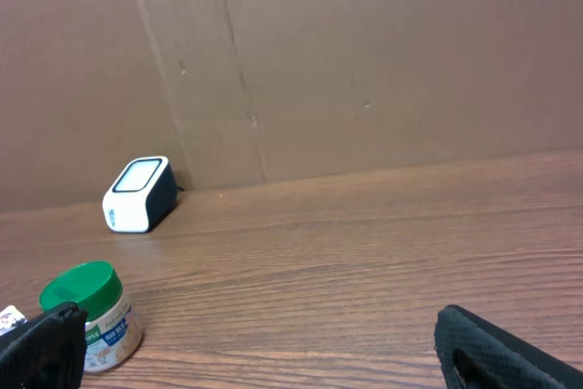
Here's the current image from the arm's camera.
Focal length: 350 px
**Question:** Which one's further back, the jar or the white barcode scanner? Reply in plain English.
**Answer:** The white barcode scanner.

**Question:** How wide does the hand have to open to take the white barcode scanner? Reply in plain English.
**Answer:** Somewhere near 11.6 cm.

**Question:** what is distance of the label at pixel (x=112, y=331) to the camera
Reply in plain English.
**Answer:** Somewhere near 31.8 cm.

